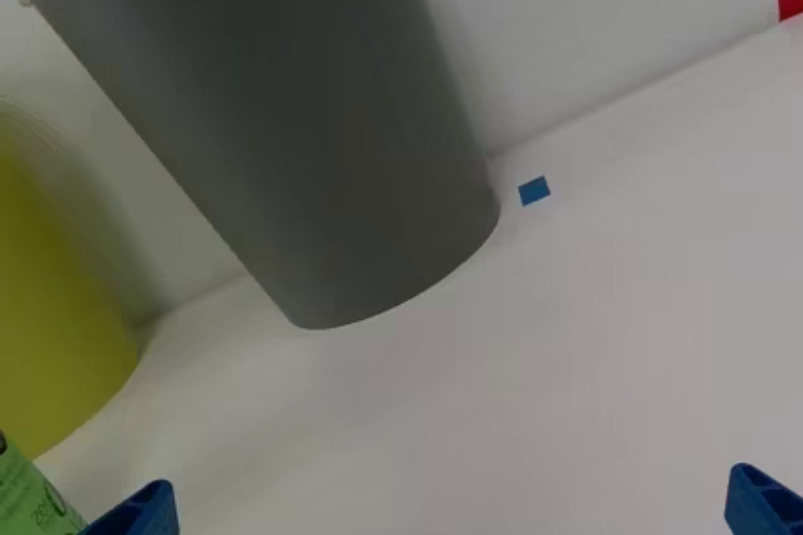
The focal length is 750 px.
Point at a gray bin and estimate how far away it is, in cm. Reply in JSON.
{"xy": [283, 38], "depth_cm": 35.4}
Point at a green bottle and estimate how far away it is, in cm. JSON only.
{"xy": [33, 518], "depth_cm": 30.2}
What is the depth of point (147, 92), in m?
0.368
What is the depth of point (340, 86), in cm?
37.2
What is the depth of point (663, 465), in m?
0.231
